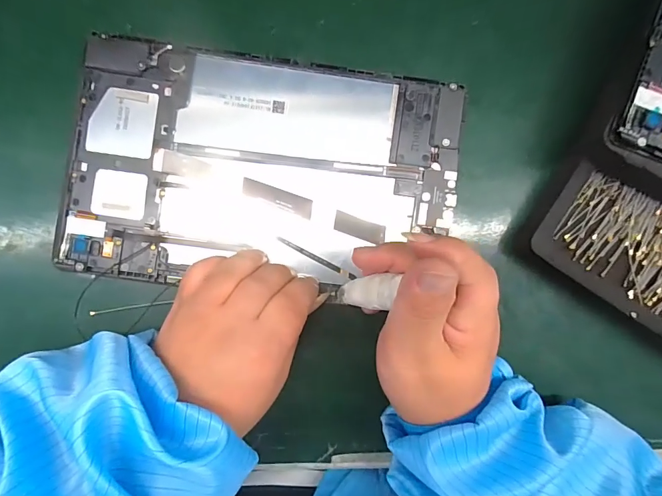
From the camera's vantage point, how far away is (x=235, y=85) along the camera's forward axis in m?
0.247

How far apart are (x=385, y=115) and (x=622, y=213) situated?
0.166m

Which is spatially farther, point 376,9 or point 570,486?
point 376,9

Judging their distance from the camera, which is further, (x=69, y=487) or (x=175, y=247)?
(x=175, y=247)

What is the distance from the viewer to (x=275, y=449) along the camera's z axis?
25.8cm

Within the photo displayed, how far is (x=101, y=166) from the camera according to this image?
0.794 feet

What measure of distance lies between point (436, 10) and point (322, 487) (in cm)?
33.0

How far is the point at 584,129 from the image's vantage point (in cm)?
25.7

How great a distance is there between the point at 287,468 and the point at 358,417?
5.8 centimetres

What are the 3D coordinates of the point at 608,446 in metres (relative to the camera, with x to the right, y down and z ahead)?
(0.144, 0.103, 0.209)

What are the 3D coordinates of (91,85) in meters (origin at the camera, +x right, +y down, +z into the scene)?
(-0.150, -0.102, 0.239)

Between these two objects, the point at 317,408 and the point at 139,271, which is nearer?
the point at 139,271

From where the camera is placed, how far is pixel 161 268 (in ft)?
0.796

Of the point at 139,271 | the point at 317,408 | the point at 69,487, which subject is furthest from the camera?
the point at 317,408

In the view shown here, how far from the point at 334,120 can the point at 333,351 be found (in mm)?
158

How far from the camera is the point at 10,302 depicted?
243 mm

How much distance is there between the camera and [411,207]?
252 mm

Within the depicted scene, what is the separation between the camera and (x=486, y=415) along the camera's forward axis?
185 millimetres

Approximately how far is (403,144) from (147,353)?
0.191 meters

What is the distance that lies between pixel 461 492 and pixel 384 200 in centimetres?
16.1

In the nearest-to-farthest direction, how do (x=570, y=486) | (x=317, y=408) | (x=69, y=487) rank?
1. (x=69, y=487)
2. (x=570, y=486)
3. (x=317, y=408)

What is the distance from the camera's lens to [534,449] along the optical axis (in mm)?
193

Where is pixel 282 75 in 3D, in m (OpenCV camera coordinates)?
(-0.031, -0.110, 0.248)
